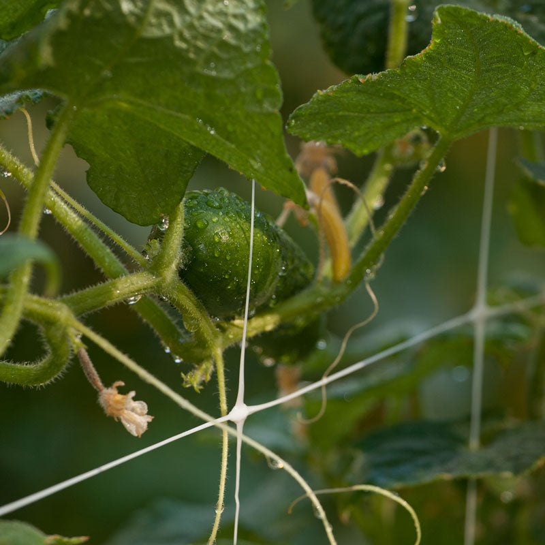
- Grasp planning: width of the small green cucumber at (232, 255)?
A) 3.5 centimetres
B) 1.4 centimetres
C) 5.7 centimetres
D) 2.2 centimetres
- A
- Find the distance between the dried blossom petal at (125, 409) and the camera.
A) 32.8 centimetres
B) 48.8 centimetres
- A
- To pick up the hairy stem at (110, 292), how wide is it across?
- 0.7 centimetres
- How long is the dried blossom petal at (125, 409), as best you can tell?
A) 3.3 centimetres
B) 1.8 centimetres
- B
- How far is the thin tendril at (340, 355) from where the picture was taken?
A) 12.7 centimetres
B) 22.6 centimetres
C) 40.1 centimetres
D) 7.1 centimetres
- C
